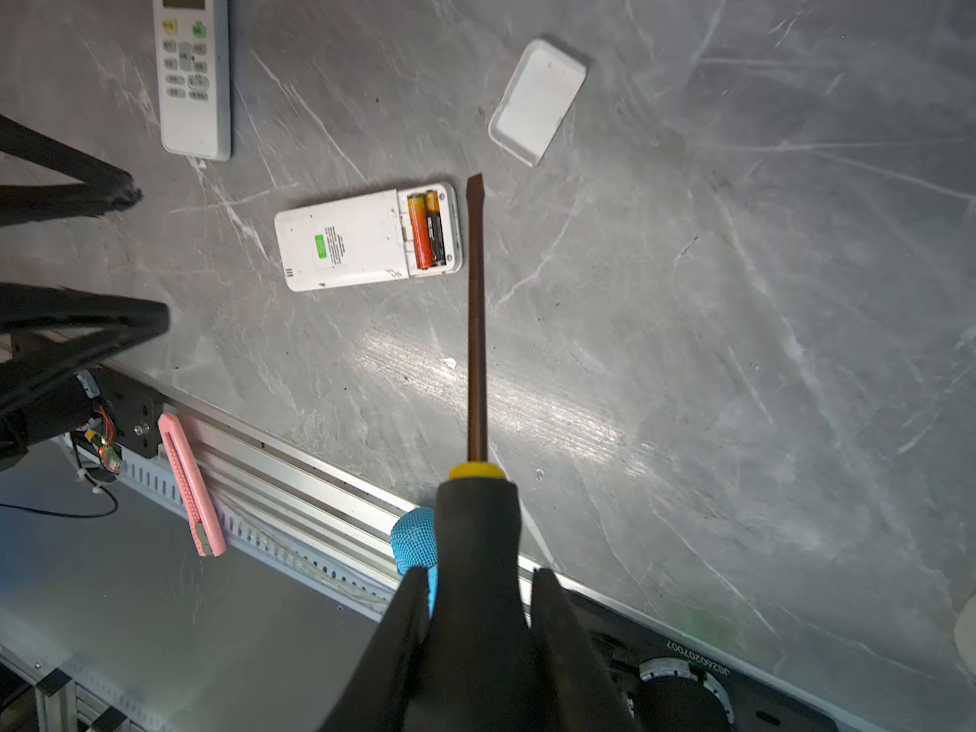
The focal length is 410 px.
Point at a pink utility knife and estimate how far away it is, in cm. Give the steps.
Pixel: (198, 504)
Edge pixels: (169, 414), (214, 556)
Span in the image = √((214 − 169)² + (556 − 414)²) = 149 px
Real span ≈ 14.0 cm
Distance = focal length × real span ÷ span in the image = 410 × 14.0 ÷ 149 = 38.5 cm
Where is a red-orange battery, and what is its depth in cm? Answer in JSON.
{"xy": [418, 215], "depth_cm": 27.1}
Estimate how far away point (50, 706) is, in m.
0.588
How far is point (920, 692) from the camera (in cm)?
26.3
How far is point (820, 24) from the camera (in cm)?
20.5
